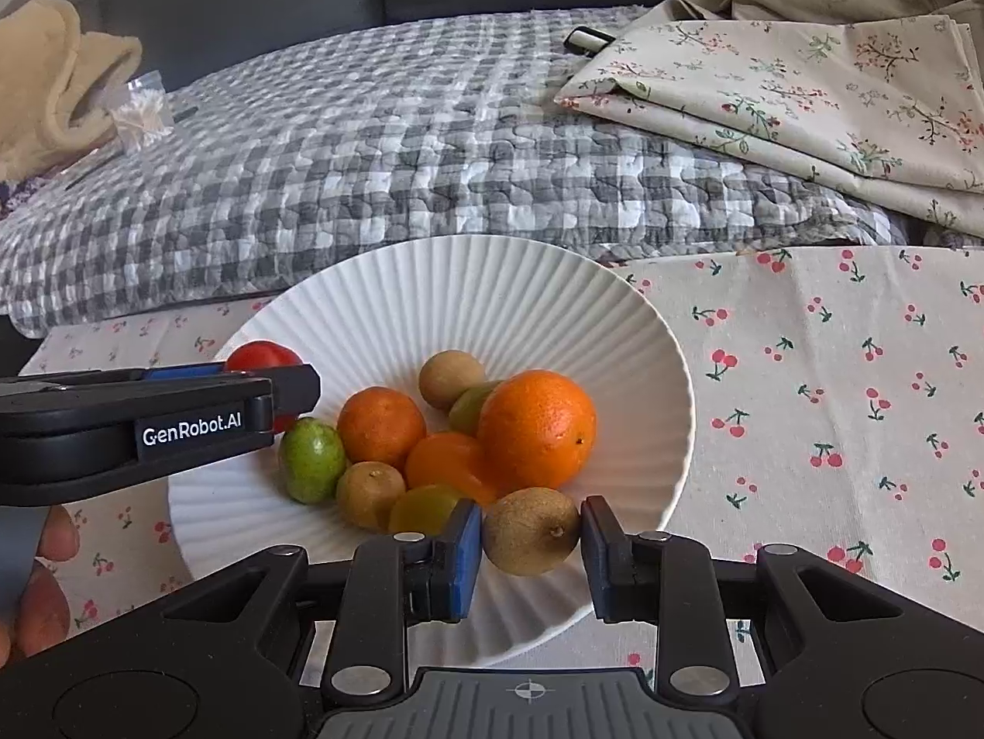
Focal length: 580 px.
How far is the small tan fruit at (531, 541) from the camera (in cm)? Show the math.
Real size ≈ 2.1 cm
Edge pixels: (531, 488), (531, 575)
Size in pixels = 575 - 488 = 87 px
Depth = focal length × real size / size in pixels = 580 × 2.1 / 87 = 14.0 cm
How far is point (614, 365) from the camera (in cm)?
23.8
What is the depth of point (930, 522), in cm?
19.0
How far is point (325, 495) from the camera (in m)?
0.215
